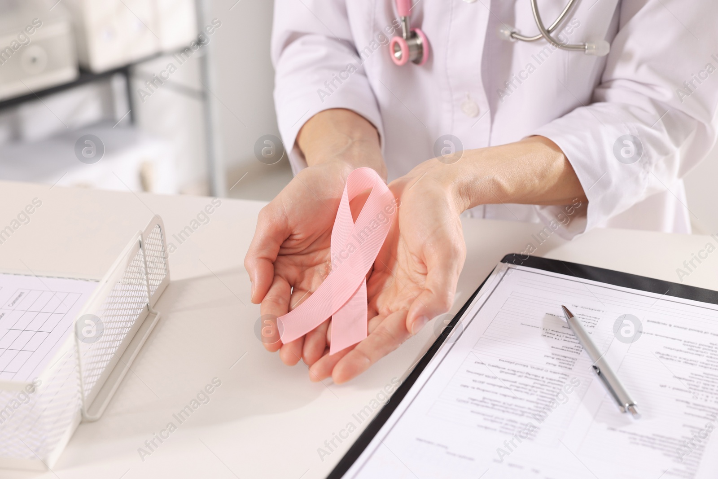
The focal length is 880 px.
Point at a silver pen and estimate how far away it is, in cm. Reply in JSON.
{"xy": [601, 366], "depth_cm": 64.2}
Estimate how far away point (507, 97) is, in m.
0.94
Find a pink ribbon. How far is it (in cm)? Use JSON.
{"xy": [346, 265], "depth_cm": 74.2}
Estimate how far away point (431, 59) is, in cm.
94.3
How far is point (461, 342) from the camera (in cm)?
68.0
